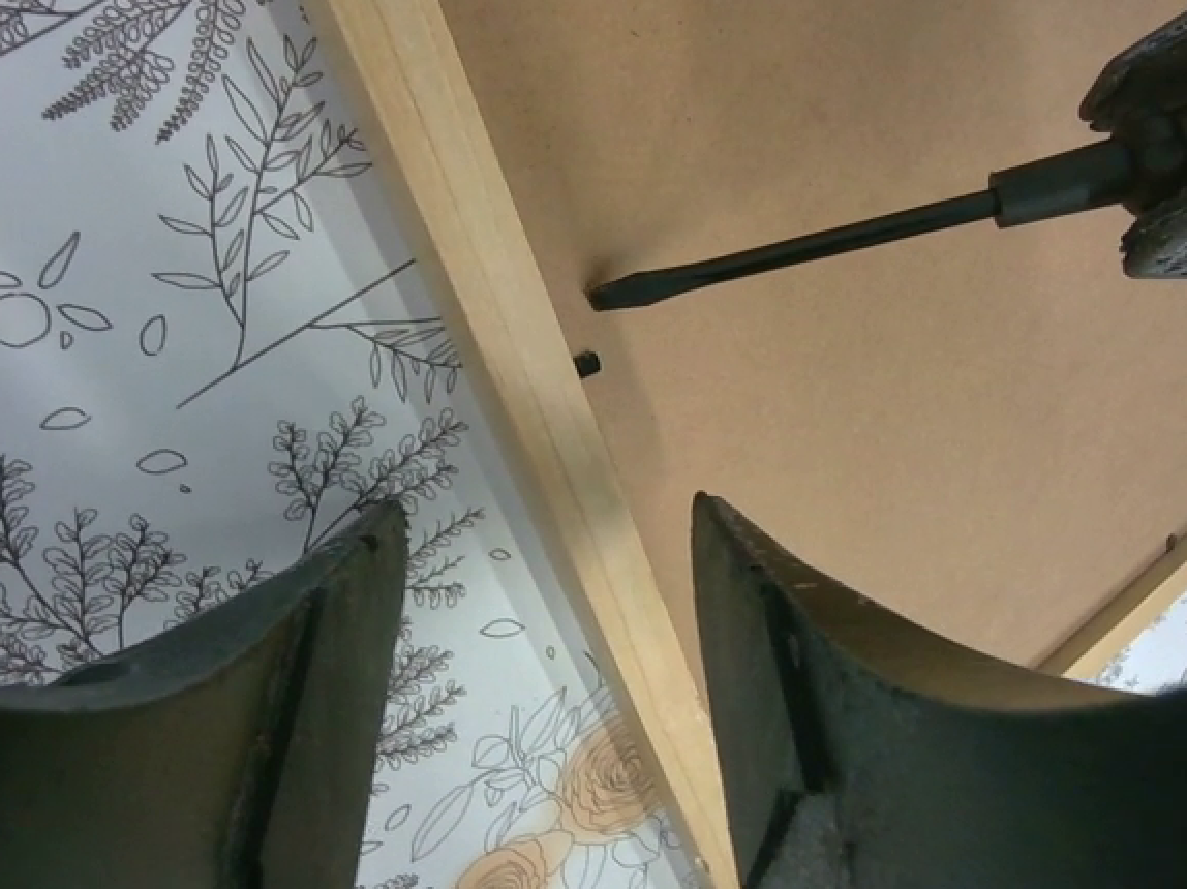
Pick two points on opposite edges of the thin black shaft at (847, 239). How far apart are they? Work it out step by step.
True span ≈ 6.8 cm
Opposite edges: (589, 301), (997, 204)
Apparent span = √((997 - 589)² + (301 - 204)²) = 419 px
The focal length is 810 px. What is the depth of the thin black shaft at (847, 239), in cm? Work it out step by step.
Distance = focal length · true span / apparent span = 810 · 6.8 / 419 = 13.1 cm
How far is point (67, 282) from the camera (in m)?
0.117
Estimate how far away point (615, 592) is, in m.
0.167
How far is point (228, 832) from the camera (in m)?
0.068
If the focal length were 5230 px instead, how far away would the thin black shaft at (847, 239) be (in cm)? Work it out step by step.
Distance = focal length · true span / apparent span = 5230 · 6.8 / 419 = 84.9 cm
